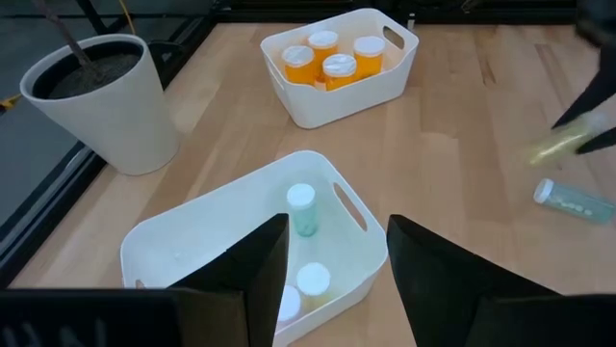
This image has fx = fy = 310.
In the camera's image, would moving the bottle at 559,197 straight to the right head it toward the round white cap at 313,274?
No.
To approach the bottle at 559,197 from the side away from the round white cap at 313,274, do I come in from the right or left, in the camera view?
Right.
If a gradient fades the image to black at its bottom edge, which of the bottle at 559,197 or the round white cap at 313,274 would be dimmed more?
The round white cap.
